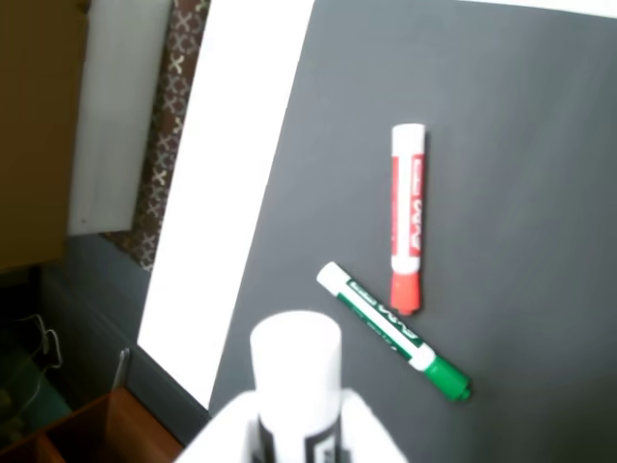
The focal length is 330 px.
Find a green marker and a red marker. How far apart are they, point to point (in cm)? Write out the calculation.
Green marker: at (450, 381), depth ~ 22.0 cm
Red marker: at (408, 135), depth ~ 21.7 cm
Offset in the image plane ~ 16.3 cm
Depth offset = 22.0 - 21.7 = 0.3 cm
Total distance = sqrt(offset in the image plane**2 + depth offset**2) = sqrt(16.3**2 + 0.3**2) = 16.3 cm
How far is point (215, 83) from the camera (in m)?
0.323
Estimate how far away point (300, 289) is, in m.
0.296
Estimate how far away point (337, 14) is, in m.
0.250
